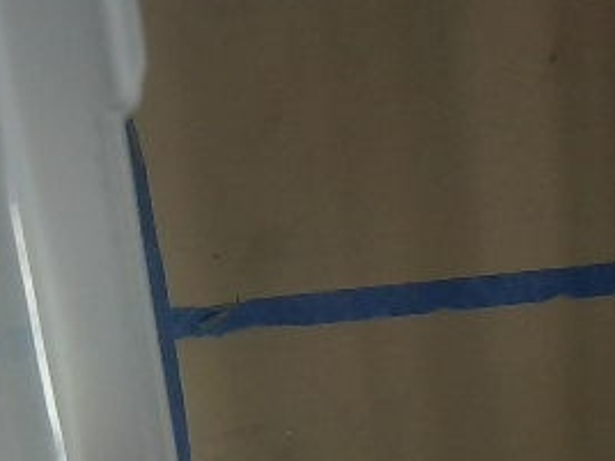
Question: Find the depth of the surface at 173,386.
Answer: 32.5 cm

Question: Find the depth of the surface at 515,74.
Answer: 30.6 cm

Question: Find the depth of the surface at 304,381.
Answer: 32.4 cm

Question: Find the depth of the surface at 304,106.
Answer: 30.9 cm

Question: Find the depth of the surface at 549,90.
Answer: 30.7 cm

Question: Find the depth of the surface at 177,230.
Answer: 31.7 cm

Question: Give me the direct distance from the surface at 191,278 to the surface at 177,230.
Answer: 1.5 cm

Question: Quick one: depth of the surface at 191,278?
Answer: 31.9 cm

